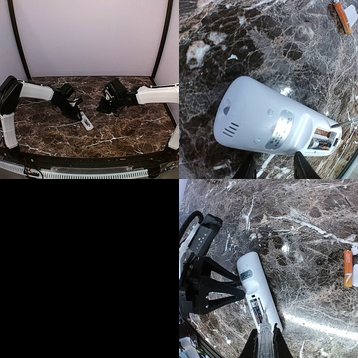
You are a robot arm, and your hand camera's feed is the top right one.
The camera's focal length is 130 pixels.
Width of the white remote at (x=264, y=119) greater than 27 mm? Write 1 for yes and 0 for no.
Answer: 1
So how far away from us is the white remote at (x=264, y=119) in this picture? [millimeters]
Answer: The white remote at (x=264, y=119) sits about 68 mm away.
